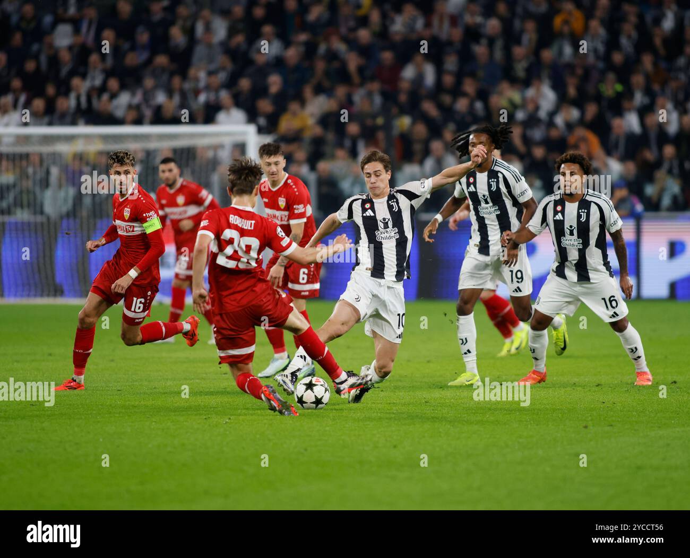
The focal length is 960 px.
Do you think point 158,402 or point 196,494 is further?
point 158,402

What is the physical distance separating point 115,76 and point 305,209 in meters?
12.5

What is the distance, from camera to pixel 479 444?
5.73m

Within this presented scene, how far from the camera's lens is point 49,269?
16.3 m

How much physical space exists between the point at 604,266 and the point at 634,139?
9781 millimetres

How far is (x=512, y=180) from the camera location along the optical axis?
881 cm

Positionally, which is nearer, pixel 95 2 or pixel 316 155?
pixel 316 155

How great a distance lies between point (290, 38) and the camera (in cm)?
2044

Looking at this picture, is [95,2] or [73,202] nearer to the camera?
[73,202]

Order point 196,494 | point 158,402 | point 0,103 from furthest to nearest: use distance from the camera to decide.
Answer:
point 0,103 > point 158,402 > point 196,494

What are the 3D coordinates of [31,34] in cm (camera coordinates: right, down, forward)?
(-682, -532, 2097)

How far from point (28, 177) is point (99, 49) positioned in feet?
16.2

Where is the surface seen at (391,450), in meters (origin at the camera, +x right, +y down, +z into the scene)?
(0.27, 0.99, 5.57)

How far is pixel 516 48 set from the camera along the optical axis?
18844 mm

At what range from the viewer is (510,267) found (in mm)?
8859

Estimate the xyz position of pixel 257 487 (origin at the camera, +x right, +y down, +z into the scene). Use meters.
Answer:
(-0.43, 1.03, 4.73)

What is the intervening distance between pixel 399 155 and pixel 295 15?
16.2ft

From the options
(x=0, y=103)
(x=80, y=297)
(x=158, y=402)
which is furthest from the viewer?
(x=0, y=103)

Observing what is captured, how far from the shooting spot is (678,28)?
1931 cm

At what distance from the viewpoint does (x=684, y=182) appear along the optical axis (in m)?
17.0

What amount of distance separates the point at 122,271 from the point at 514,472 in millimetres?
4389

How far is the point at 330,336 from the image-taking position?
7.42 meters

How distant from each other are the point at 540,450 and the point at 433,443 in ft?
2.11
